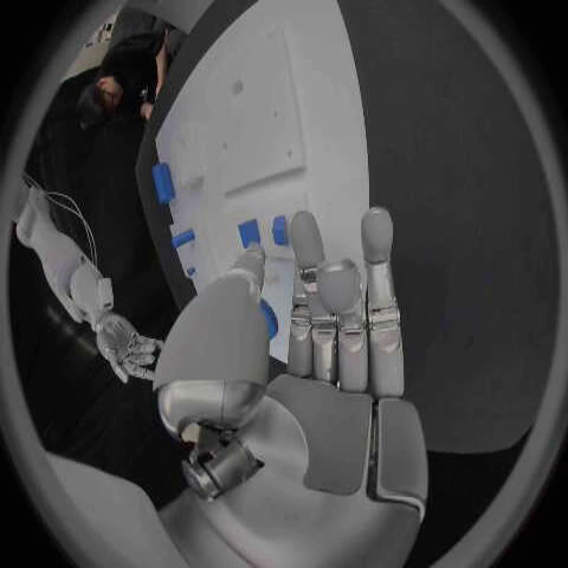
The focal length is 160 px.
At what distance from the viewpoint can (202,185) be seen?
0.651 feet

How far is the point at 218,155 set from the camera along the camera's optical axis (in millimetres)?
155

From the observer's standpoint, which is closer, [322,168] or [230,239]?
[322,168]

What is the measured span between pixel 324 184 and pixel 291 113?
5.4cm

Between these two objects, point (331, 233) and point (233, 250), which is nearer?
point (331, 233)

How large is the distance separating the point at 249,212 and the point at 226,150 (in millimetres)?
63

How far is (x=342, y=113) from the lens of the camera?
3.41 inches

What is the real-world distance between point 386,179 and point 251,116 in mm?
125

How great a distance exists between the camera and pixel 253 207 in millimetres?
163

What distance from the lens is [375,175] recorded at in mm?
96

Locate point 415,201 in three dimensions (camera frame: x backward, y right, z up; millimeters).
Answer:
(-86, 93, 48)

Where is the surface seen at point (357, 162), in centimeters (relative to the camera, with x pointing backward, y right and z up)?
(-9.7, 5.3, 7.1)

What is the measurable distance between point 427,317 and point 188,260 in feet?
1.270

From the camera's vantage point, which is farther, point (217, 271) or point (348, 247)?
point (217, 271)

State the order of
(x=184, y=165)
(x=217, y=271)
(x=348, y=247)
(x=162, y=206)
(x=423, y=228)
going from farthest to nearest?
(x=162, y=206) → (x=217, y=271) → (x=184, y=165) → (x=348, y=247) → (x=423, y=228)

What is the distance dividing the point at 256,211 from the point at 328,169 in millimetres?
84

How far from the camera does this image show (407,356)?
0.135 m

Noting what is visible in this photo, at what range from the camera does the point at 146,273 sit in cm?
58.7

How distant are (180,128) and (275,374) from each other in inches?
15.20

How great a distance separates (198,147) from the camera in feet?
0.551

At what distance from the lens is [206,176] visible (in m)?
0.187

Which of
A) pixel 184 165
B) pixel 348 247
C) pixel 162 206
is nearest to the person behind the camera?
pixel 348 247

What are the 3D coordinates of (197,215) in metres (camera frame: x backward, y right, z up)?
(-0.227, -0.143, 0.089)
